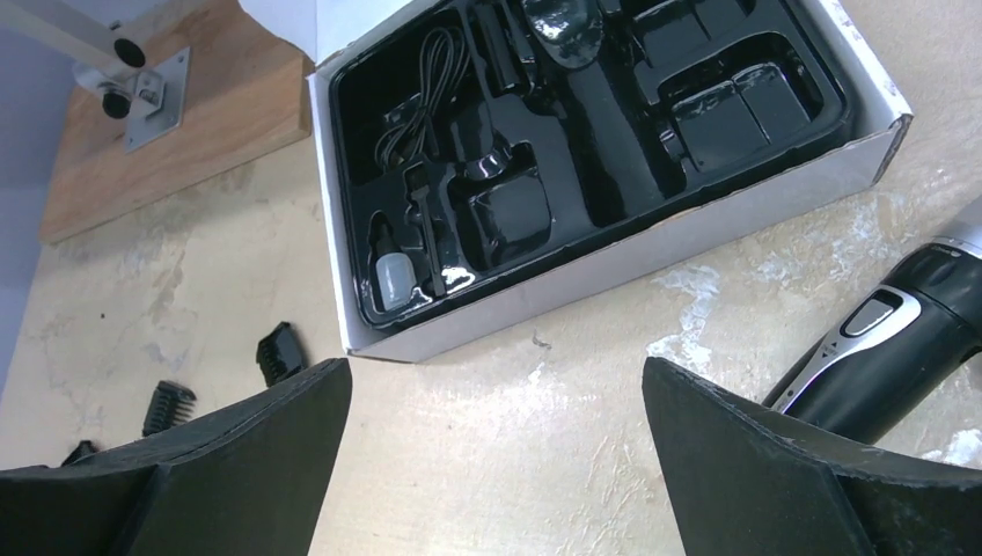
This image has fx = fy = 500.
If the photo were rotated 180 degrees, which side would the black comb attachment at x=171, y=402 end up on, left or right? right
If the image is split into two equal columns numbered 0 and 1 from the right, which holds the black comb attachment at x=171, y=402, column 0 or column 1? column 1
Would swinging the camera right bring the black-and-silver hair clipper at x=904, y=338 closer to the middle of the image? yes
If the arm drove the camera straight at either of the black comb attachment at x=171, y=402 or the black-and-silver hair clipper at x=904, y=338 at the same speed, which would leave more time to stop before impact? the black comb attachment
